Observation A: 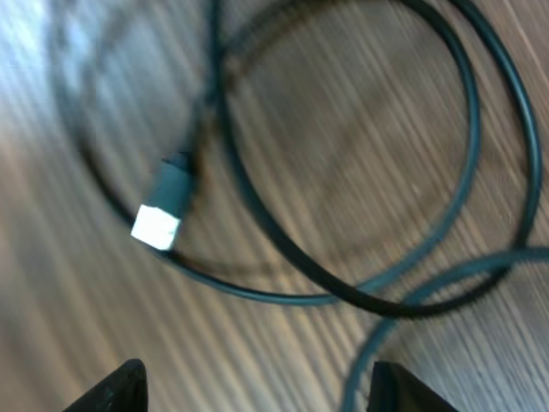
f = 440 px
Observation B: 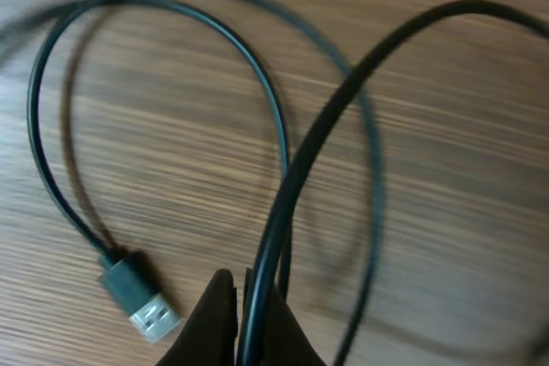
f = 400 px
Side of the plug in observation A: left.
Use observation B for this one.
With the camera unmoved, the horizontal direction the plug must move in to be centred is right.
